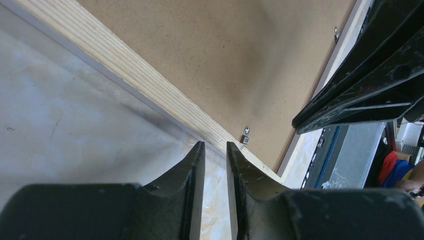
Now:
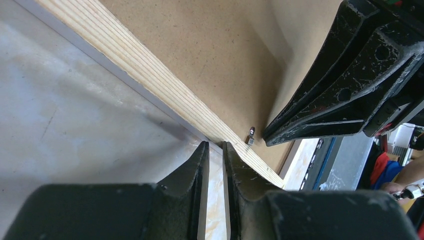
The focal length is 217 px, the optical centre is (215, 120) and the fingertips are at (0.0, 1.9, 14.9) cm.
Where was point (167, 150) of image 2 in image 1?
[164, 149]
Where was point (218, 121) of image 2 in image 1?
[212, 122]
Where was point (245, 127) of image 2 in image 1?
[240, 126]
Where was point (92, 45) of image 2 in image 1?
[91, 56]
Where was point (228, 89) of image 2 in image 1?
[221, 91]
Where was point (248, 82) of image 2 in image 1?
[240, 84]
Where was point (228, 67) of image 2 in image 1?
[220, 71]
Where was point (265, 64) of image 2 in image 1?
[257, 66]
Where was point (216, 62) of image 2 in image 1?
[208, 66]
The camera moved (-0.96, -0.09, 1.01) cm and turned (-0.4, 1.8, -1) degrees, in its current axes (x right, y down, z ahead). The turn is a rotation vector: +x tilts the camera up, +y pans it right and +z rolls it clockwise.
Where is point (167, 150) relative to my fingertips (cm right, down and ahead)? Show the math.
In image 1: (164, 149)
Lens distortion: small
Corrected for the turn = (164, 149) rotated by (0.4, -1.8, 1) degrees = (156, 147)
Disparity in x = 156 − 167 = -11 px
Pixels from centre = 156 − 215 = -59 px
Depth = (focal length × move right − pixels from centre × move ahead) / disparity = (217 × (-0.96) − (-59) × 1.01) / (-11) = (-208.32 − (-59.59)) / (-11) = -148.73 / (-11) = 13.5 cm
Right of the camera = (x − centre x) × depth / focal length = (167 − 215) × 13.5 / 217 = -3.0 cm
Down from the camera = (y − centre y) × depth / focal length = (150 − 120) × 13.5 / 217 = 1.9 cm
Offset = (right, down, depth) − fingertips = (-3.0, 1.9, 13.5) − (0.0, 1.9, 14.9) = (-3.0, 0.0, -1.4) cm
If I closed now, would that point be between the fingertips? maybe
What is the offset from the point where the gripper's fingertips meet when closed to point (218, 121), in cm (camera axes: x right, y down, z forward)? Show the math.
In image 1: (212, 122)
Lens distortion: small
Corrected for the turn = (212, 122) rotated by (0.4, -1.8, 1) degrees = (205, 120)
Disparity in x = 205 − 218 = -13 px
Pixels from centre = 205 − 215 = -10 px
Depth = (focal length × move right − pixels from centre × move ahead) / disparity = (217 × (-0.96) − (-10) × 1.01) / (-13) = (-208.32 − (-10.1)) / (-13) = -198.22 / (-13) = 15.2 cm
Right of the camera = (x − centre x) × depth / focal length = (218 − 215) × 15.2 / 217 = 0.2 cm
Down from the camera = (y − centre y) × depth / focal length = (121 − 120) × 15.2 / 217 = 0.1 cm
Offset = (right, down, depth) − fingertips = (0.2, 0.1, 15.2) − (0.0, 1.9, 14.9) = (0.2, -1.8, 0.3) cm
If I closed now, would that point be between the fingertips? no
